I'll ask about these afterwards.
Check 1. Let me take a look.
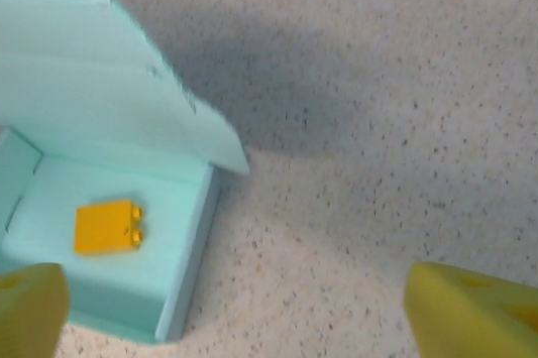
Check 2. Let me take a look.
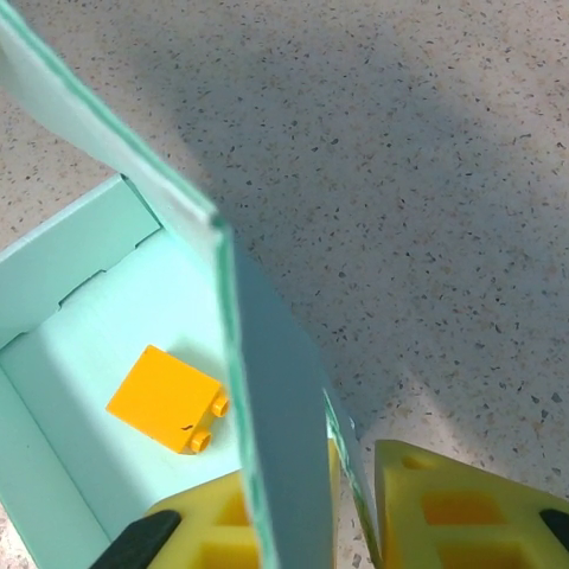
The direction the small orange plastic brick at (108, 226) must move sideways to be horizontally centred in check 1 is right.
